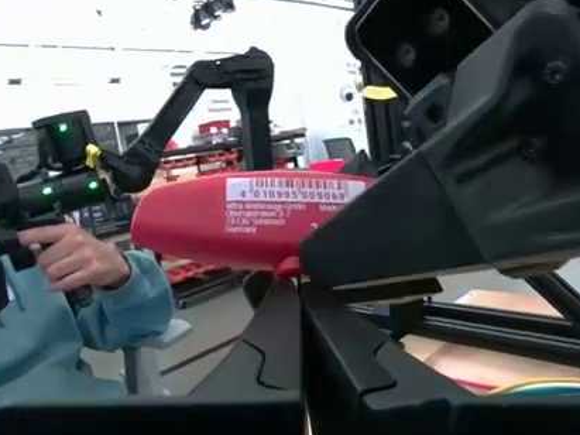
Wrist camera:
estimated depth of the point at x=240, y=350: 7 centimetres.
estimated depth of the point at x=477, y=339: 54 centimetres.
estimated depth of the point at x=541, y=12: 10 centimetres.
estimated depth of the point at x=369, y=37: 18 centimetres.
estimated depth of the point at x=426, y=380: 6 centimetres.
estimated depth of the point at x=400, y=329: 59 centimetres.
